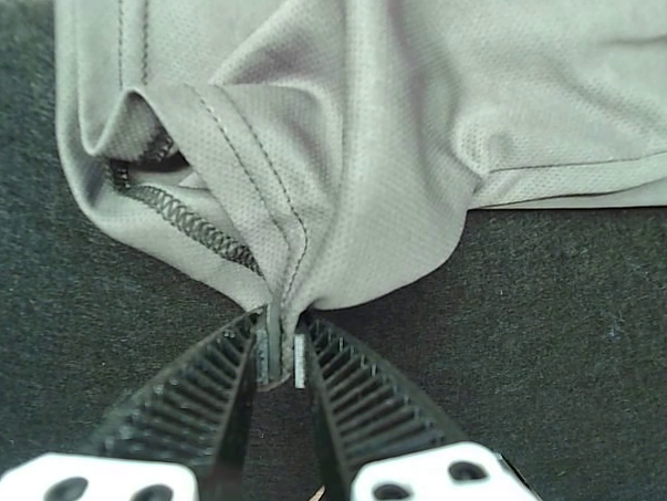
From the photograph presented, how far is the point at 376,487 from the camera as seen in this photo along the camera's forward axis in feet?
0.264

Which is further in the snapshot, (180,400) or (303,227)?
(303,227)

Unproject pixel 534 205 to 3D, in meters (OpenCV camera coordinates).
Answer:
(0.068, -0.015, 0.168)

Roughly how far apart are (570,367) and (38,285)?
0.641 feet

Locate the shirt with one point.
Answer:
(351,146)

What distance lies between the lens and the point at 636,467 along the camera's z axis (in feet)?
0.694

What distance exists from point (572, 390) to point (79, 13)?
21.3cm

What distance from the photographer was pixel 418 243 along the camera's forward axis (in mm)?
151

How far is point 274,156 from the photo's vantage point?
140 mm

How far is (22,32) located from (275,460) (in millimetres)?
174

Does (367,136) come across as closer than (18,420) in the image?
Yes

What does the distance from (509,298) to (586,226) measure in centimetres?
3.6

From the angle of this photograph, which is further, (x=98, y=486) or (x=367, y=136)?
(x=367, y=136)

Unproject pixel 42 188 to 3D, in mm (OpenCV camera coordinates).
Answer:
(-92, -20, 160)

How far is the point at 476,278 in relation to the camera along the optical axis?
0.176m

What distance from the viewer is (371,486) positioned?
8.0 centimetres

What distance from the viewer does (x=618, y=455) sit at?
0.686ft

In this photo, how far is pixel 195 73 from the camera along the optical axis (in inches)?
6.08
